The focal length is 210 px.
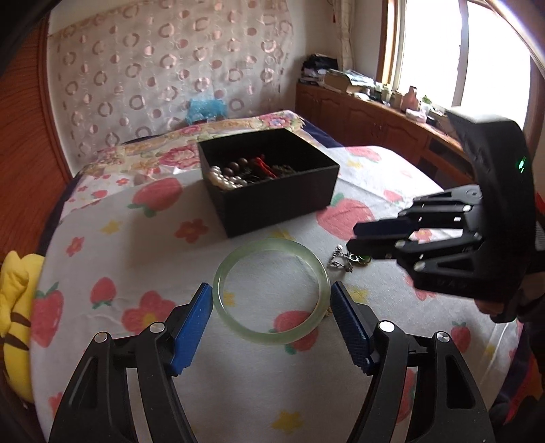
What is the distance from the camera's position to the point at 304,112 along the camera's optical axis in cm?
193.0

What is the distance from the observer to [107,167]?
0.808m

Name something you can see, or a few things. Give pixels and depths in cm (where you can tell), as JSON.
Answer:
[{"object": "bedspread", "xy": [142, 239], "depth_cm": 19.7}, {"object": "pale green bangle", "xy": [271, 290]}]

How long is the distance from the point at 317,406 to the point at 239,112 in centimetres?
218.2

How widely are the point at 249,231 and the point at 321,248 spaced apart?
0.074 metres

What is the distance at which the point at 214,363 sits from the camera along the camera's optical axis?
122mm

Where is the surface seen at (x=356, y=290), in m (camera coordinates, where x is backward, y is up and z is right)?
(-0.168, -0.051, 0.073)

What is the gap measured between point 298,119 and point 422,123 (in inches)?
33.97

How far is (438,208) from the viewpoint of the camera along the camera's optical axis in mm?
136

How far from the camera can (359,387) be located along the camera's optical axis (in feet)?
0.359

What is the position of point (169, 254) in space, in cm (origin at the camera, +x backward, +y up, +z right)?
(-18.6, -2.2, -10.0)

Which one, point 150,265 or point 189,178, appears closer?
point 150,265

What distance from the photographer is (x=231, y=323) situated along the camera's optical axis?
0.107 m

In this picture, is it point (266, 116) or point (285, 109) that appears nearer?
point (266, 116)

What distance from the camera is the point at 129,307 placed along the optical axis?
0.469 feet

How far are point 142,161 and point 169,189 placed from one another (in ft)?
2.946

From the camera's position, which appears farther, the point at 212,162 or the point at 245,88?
the point at 245,88

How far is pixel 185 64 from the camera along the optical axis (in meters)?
1.285
